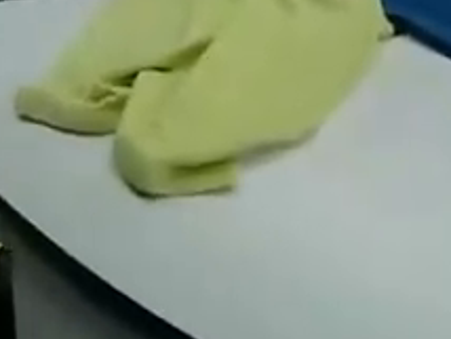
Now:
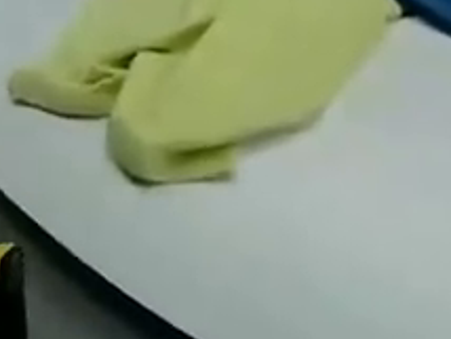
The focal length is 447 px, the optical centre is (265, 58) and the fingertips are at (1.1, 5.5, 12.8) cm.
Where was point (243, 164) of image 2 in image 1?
[244, 178]
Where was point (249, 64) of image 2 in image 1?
[248, 82]
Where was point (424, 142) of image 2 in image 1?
[417, 155]
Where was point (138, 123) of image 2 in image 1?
[142, 139]
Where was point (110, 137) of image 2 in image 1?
[116, 153]
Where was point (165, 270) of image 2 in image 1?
[170, 277]
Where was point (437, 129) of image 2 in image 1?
[429, 143]
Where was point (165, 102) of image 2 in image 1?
[168, 119]
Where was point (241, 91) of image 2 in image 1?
[241, 108]
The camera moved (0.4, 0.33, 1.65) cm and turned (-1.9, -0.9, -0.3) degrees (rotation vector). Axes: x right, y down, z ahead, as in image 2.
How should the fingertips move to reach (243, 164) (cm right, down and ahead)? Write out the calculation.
Match in image 1: (244, 178)
Lens distortion: small
With the camera's turn undone = (244, 178) rotated by (1.9, 0.9, 0.3) degrees = (251, 162)
Shift in x = 251 − 243 = 8 px, too small to triangulate
Estimated depth ≈ 30.1 cm
Right of the camera ≈ -1.5 cm
Down from the camera ≈ 7.3 cm
From the fingertips = (right, down, depth) − fingertips = (-1.5, 7.3, 30.1) − (1.1, 5.5, 12.8) = (-2.6, 1.8, 17.3) cm
Between the fingers? no
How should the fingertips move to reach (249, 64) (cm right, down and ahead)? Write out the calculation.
Match in image 1: (248, 82)
Lens distortion: small
With the camera's turn undone = (248, 82) rotated by (1.9, 0.9, 0.3) degrees = (255, 67)
Shift in x = 255 − 249 = 6 px, too small to triangulate
Estimated depth ≈ 37.1 cm
Right of the camera = (x − centre x) × depth ÷ focal length = (249 − 265) × 37.1 ÷ 447 = -1.3 cm
Down from the camera = (y − centre y) × depth ÷ focal length = (64 − 58) × 37.1 ÷ 447 = 0.5 cm
From the fingertips = (right, down, depth) − fingertips = (-1.3, 0.5, 37.1) − (1.1, 5.5, 12.8) = (-2.4, -5.0, 24.3) cm
Between the fingers? no
